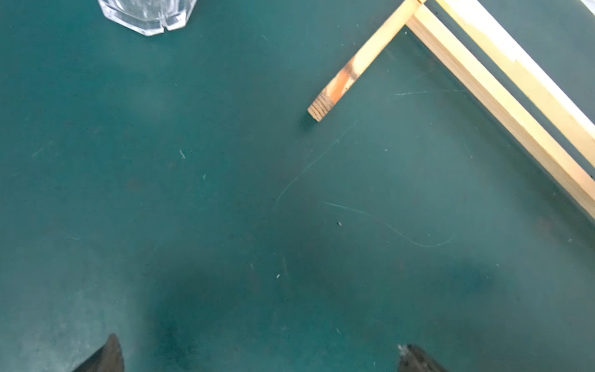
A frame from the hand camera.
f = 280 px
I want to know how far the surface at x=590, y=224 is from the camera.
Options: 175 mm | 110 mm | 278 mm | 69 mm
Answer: 278 mm
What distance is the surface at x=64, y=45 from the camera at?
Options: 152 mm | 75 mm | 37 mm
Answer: 152 mm
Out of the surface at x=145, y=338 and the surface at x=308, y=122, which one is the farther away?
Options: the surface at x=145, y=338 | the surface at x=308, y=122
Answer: the surface at x=308, y=122
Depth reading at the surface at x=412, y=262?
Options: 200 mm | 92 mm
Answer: 200 mm
